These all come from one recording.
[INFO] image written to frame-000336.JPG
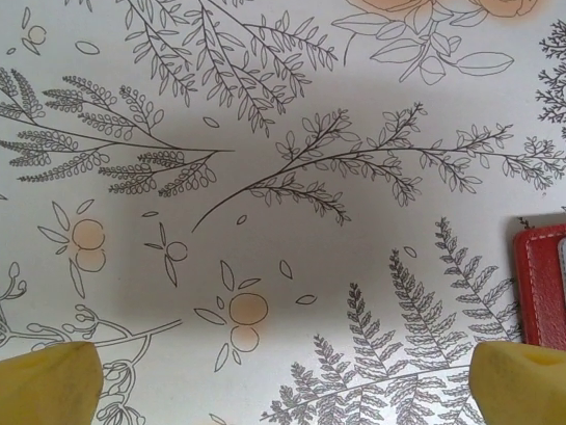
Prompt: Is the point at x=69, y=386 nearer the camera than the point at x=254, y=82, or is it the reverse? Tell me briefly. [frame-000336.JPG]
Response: the point at x=69, y=386

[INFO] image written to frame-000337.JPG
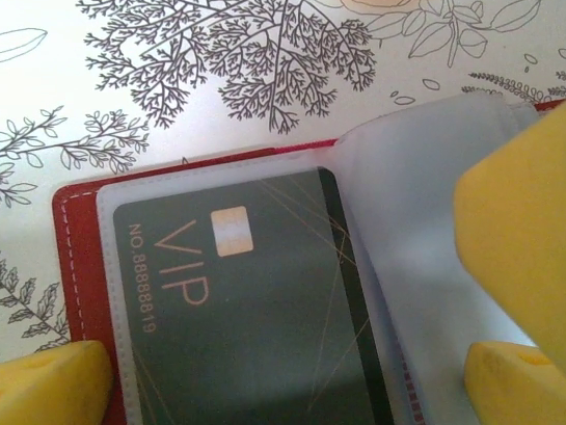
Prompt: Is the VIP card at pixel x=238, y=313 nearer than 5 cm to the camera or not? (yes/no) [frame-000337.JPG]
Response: No.

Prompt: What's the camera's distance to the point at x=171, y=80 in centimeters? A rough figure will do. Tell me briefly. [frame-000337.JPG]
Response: 11 cm, roughly.

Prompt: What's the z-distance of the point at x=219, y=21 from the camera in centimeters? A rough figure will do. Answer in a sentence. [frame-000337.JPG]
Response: The point at x=219, y=21 sits about 12 cm away.

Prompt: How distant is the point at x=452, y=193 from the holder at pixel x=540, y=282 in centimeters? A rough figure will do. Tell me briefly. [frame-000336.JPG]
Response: Close to 4 cm.

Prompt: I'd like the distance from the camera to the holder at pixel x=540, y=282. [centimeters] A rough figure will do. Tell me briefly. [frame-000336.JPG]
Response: Roughly 13 cm.

